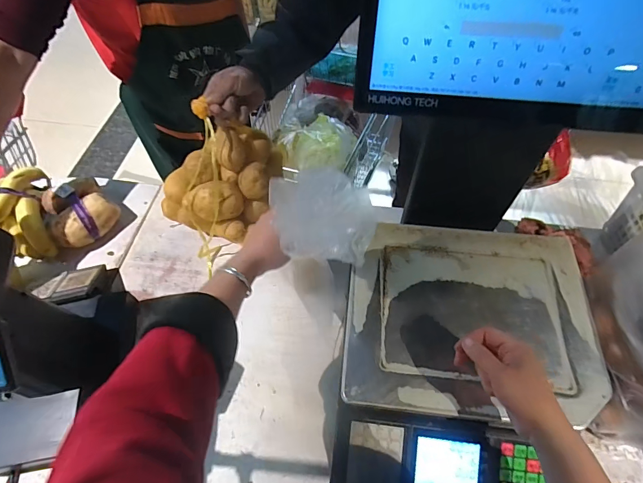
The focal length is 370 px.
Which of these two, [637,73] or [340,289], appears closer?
[637,73]

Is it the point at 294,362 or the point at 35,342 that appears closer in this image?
the point at 35,342

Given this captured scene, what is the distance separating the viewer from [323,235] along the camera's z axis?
43.0 centimetres

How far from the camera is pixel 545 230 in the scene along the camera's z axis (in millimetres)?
755

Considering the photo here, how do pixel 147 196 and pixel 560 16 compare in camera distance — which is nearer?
pixel 560 16

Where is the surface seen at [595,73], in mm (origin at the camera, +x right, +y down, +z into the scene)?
(278, -170, 374)

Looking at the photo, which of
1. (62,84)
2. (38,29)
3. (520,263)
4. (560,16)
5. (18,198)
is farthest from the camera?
(62,84)

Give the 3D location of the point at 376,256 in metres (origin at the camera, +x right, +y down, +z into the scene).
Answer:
(0.088, 0.024, 0.591)

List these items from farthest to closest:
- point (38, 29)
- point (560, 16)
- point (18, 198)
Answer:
point (18, 198) → point (38, 29) → point (560, 16)

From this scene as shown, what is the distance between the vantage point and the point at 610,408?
1.832ft

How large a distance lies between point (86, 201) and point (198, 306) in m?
0.528

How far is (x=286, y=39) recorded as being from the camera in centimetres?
65.4

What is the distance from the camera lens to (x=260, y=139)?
72.2cm

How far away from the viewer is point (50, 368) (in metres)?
0.508

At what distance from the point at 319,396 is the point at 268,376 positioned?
97 mm

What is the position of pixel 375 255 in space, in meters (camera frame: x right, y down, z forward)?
(0.086, 0.023, 0.591)

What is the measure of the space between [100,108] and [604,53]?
2176 millimetres

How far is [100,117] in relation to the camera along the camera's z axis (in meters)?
1.936

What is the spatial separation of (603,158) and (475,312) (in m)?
1.861

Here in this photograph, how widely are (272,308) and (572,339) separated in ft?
1.595

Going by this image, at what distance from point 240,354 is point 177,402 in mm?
370

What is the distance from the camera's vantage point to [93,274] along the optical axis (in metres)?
0.710

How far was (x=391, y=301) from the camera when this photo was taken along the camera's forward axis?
0.553 metres
